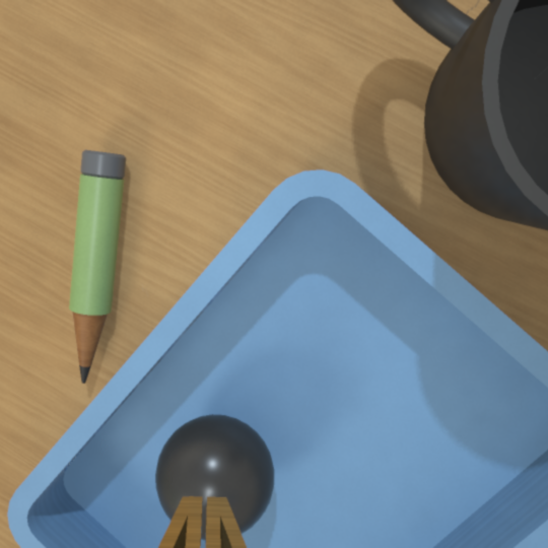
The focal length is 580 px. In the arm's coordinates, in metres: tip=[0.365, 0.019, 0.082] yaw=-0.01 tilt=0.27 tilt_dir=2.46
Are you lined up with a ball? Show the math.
Ball: pixel (216, 468)
Spot straight below the gripper: (265, 363)
Gap right in the picture ≈ -0.010 m
Gap up in the picture ≈ -0.024 m
Picture right, in the arm's axes = (cos(yaw), sin(yaw)) = (cos(-0.01), sin(-0.01)) = (1.000, -0.010)
Picture up, in the arm's axes = (-sin(yaw), cos(yaw)) = (0.010, 1.000)
Move = gap right × picture right + gap up × picture up = -0.010 × (1.000, -0.010) + (-0.024) × (0.010, 1.000) = (-0.010, -0.024) m
Goal = tip + move = (0.365, 0.019) + (-0.010, -0.024) = (0.355, -0.005) m
Length of the move = √((-0.010)² + (-0.024)²) = 0.026 m
Lined up (within 0.02 m)? 0.026 ≥ 0.02, so no
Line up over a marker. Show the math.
Marker: pixel (95, 250)
Spot straight below the gripper: (265, 363)
Gap right in the picture ≈ -0.063 m
Gap up in the picture ≈ 0.041 m
Picture right, in the arm's axes = (cos(yaw), sin(yaw)) = (cos(-0.01), sin(-0.01)) = (1.000, -0.010)
Picture up, in the arm's axes = (-sin(yaw), cos(yaw)) = (0.010, 1.000)
Move = gap right × picture right + gap up × picture up = -0.063 × (1.000, -0.010) + 0.041 × (0.010, 1.000) = (-0.063, 0.042) m
Goal = tip + move = (0.365, 0.019) + (-0.063, 0.042) = (0.302, 0.061) m
Length of the move = √((-0.063)² + 0.042²) = 0.076 m
Lined up before the move (within 0.02 m)? 0.076 ≥ 0.02, so no
